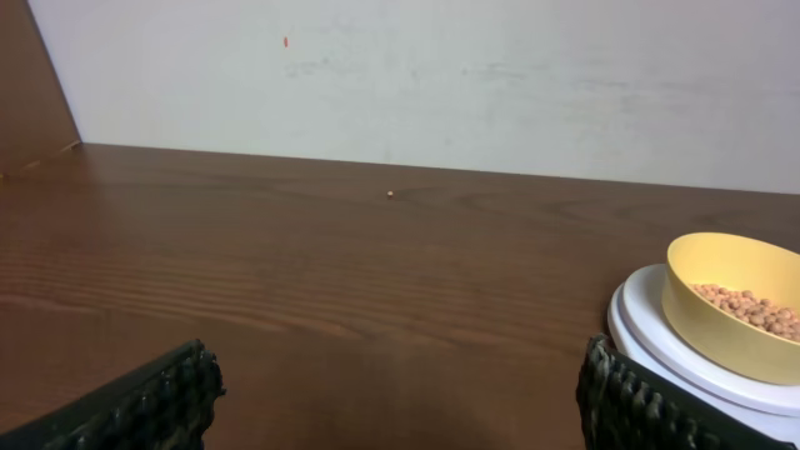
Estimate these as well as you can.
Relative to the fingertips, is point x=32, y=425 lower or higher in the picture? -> Lower.
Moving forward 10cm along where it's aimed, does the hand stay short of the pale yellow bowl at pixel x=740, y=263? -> Yes.
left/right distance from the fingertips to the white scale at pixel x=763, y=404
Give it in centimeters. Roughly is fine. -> 22cm right.
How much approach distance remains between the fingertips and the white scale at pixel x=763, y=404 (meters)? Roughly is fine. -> Roughly 0.10m.
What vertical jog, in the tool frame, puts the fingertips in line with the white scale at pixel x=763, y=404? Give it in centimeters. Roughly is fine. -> 13cm down.
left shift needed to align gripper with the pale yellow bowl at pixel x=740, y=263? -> No.
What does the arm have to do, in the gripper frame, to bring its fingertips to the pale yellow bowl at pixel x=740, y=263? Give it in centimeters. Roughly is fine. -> 26cm right, 9cm down, 20cm forward.
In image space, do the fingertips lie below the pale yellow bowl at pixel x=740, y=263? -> Yes.
